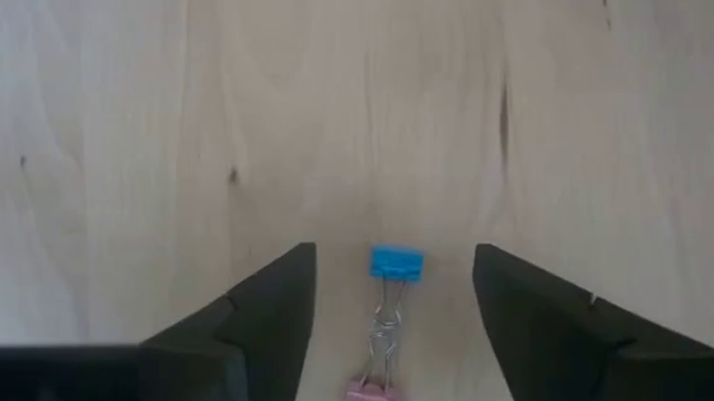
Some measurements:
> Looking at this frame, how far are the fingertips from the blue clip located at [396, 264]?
1.6 centimetres.
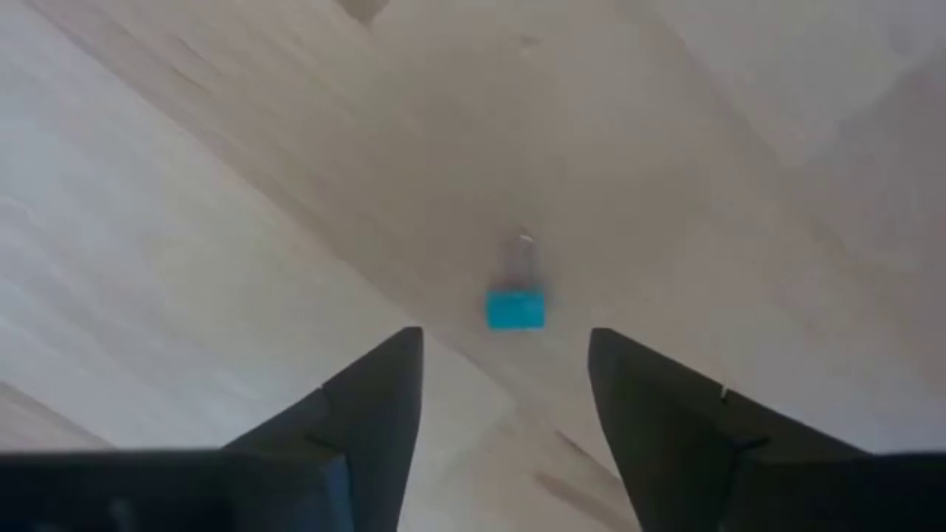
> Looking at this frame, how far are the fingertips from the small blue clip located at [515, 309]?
1.7 centimetres.
